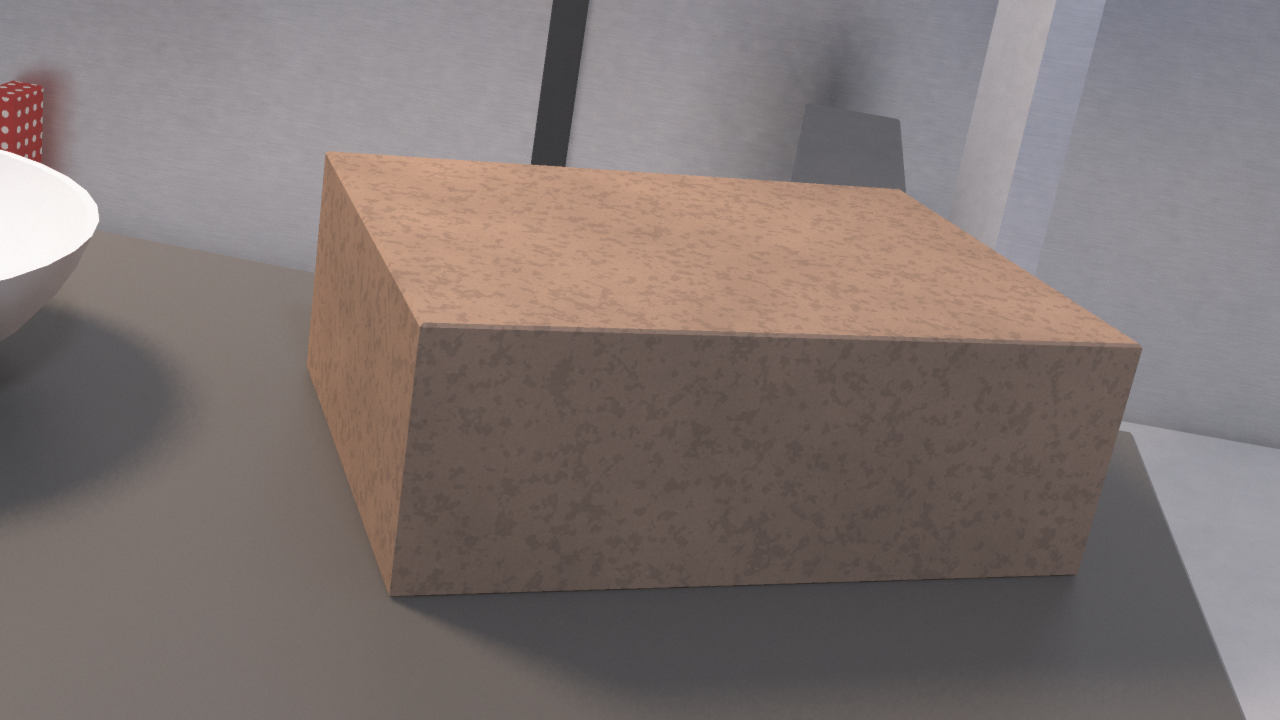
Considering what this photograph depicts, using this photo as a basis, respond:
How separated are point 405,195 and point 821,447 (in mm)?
133

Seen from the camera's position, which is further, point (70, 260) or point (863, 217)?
point (863, 217)

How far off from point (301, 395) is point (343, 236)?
5.9cm

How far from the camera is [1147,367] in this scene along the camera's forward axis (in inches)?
102.91

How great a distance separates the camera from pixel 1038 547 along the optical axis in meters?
0.428

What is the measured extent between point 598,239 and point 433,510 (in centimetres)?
9.6

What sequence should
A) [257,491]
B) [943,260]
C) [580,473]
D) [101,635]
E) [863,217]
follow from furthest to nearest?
1. [863,217]
2. [943,260]
3. [257,491]
4. [580,473]
5. [101,635]

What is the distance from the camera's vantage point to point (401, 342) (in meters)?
0.363

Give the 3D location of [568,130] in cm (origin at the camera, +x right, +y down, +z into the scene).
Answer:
(-11.3, -36.3, 254.1)

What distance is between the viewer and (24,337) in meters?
0.475

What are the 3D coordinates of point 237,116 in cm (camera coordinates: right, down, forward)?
(-65.3, -39.5, 260.5)

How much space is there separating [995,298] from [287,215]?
7.668ft

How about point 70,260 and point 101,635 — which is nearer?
point 101,635

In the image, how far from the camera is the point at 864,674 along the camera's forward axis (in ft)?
1.219

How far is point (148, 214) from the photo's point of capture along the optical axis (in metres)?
2.677

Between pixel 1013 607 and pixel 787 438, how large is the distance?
0.262 ft

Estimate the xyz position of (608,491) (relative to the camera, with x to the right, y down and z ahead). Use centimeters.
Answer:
(-0.7, 3.1, 37.7)

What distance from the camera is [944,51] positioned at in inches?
97.18

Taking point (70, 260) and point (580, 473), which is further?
point (70, 260)

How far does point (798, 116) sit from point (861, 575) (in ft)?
7.102

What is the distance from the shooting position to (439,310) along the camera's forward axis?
355 millimetres

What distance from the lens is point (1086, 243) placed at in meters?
2.552

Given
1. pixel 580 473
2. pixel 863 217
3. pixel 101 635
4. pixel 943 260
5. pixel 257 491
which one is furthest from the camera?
pixel 863 217
